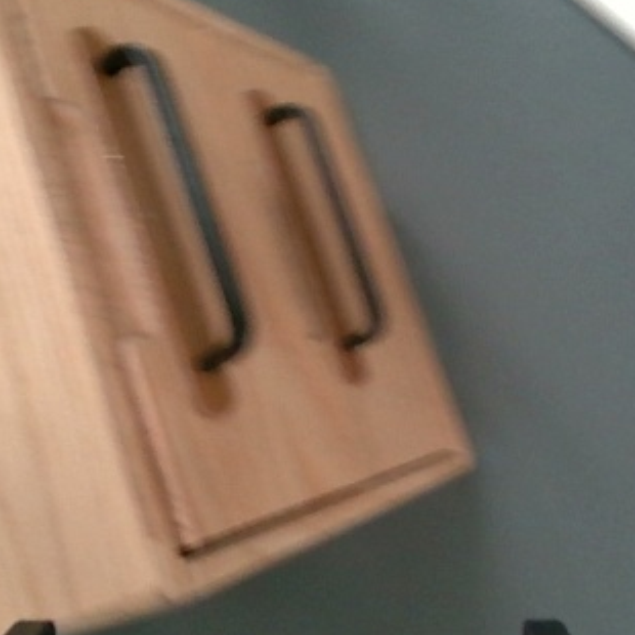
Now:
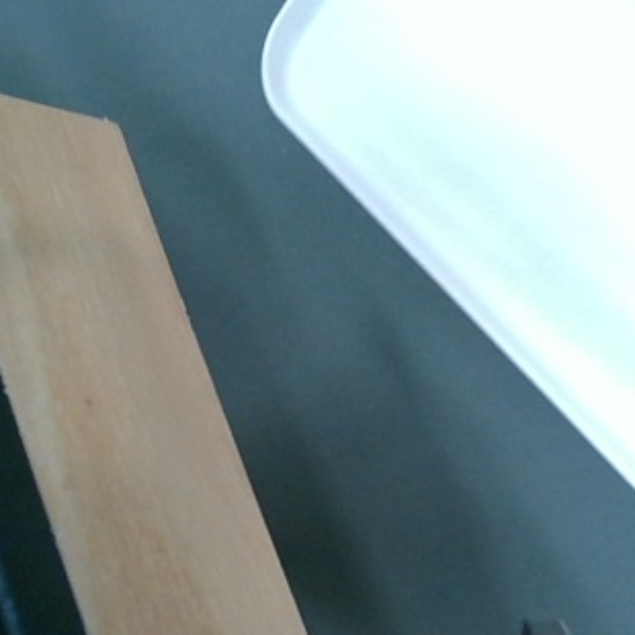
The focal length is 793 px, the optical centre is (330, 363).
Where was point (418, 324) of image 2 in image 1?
[605, 48]
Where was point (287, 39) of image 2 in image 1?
out of view
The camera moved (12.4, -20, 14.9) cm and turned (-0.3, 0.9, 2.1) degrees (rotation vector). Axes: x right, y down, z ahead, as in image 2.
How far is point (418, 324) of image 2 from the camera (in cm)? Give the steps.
Match in image 1: (605, 48)
Lens distortion: small
With the camera's turn undone = (605, 48) rotated by (0.3, -0.9, -2.1) degrees = (580, 35)
Shift in y = 35 - 324 = -289 px
Pixels from centre = 35 - 363 = -328 px
Depth = (focal length * move down - pixels from centre * move ahead) / shift = (793 * (-20) - (-328) * 14.9) / (-289) = (-15860 - (-4887.2)) / (-289) = -10972.8 / (-289) = 38.0 cm
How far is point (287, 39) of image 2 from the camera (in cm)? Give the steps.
Match in image 1: out of view, so can't triangulate
Depth by eye ~ 38.7 cm
